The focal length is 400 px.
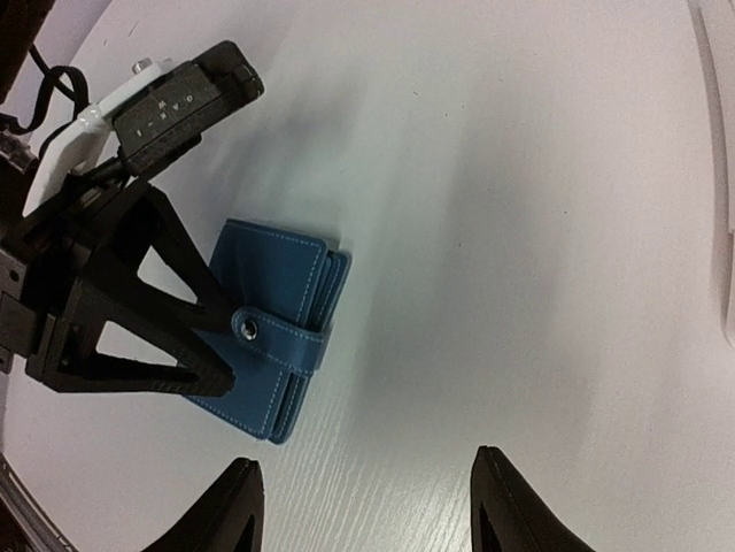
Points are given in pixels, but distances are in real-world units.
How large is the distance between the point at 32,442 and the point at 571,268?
0.456 meters

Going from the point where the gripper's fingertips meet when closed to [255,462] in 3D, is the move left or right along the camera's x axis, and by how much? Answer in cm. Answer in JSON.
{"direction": "left", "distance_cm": 2.6}

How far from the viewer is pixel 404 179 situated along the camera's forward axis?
8.09 inches

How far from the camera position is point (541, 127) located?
0.619 ft

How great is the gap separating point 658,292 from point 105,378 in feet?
0.825

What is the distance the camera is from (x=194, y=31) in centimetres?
30.9

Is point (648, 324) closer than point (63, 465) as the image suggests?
Yes

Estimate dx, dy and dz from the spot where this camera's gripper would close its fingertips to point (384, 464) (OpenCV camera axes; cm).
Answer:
(1.3, 3.8, 8.3)

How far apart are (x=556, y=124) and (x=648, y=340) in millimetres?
122

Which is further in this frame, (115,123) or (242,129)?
(242,129)

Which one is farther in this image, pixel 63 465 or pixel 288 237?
pixel 63 465

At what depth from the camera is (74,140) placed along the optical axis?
11.8cm

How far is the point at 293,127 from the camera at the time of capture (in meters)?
0.237

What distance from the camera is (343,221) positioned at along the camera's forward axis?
0.693 feet

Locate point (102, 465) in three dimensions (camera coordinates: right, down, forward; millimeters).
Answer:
(-193, 142, 231)

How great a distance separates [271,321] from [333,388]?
0.149 feet

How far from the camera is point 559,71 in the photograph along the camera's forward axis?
192mm

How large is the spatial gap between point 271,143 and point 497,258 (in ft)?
0.511

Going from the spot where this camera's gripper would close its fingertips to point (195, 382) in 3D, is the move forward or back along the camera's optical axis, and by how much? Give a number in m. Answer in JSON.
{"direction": "forward", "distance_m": 0.061}

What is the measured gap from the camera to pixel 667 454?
5.29 inches

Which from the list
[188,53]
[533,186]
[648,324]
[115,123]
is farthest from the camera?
[188,53]

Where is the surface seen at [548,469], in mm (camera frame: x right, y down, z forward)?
(87, 89, 153)

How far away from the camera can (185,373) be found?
0.513 ft

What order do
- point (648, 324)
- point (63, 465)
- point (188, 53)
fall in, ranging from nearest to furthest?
point (648, 324) < point (63, 465) < point (188, 53)

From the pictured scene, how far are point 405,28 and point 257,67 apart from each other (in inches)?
4.47

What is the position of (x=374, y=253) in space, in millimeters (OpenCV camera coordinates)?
(8, -12, 201)

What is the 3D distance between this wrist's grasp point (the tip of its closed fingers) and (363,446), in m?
0.093
